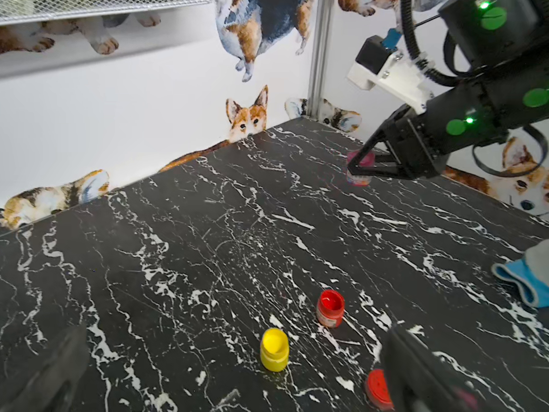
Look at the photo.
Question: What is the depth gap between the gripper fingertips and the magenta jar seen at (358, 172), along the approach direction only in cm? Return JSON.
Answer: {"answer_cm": 27.2}

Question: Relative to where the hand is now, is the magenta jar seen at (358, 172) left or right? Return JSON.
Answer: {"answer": "right"}

